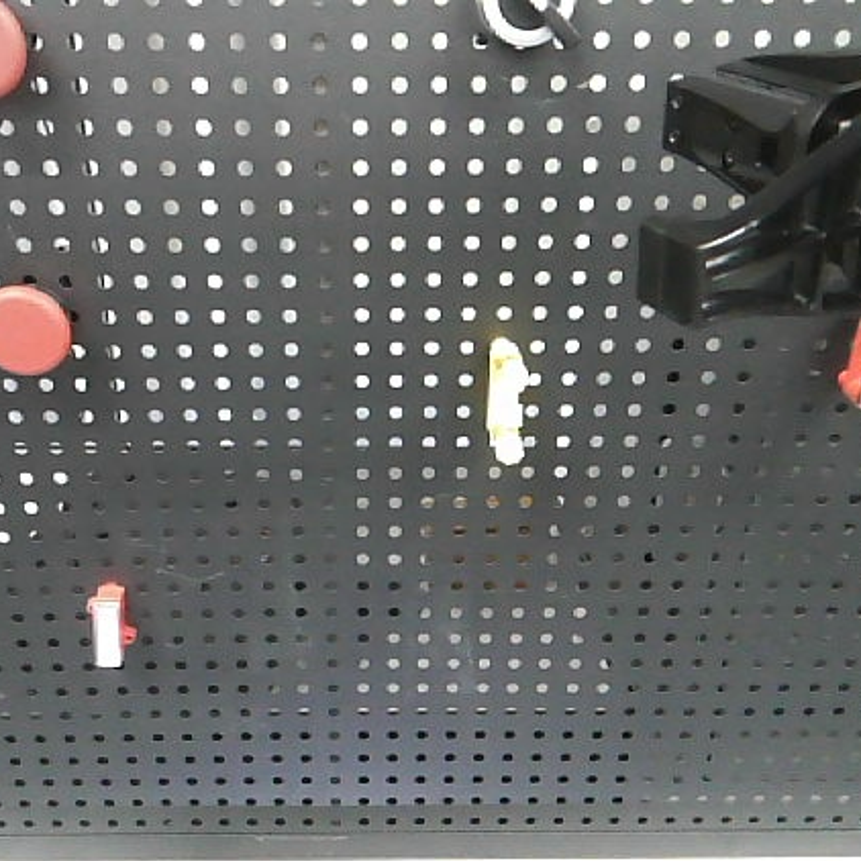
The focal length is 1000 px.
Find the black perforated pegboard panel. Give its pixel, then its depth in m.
(182, 431), 0.464 m
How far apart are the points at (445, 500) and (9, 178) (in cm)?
23.9
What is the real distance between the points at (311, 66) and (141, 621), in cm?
27.6
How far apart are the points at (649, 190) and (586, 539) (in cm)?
16.6
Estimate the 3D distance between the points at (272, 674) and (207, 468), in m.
0.122
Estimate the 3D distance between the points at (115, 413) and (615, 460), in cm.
23.3
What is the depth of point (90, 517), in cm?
48.3
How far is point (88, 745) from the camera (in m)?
0.547
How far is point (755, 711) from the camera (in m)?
0.541
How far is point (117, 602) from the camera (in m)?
0.495
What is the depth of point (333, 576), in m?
0.503
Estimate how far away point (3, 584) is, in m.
0.499
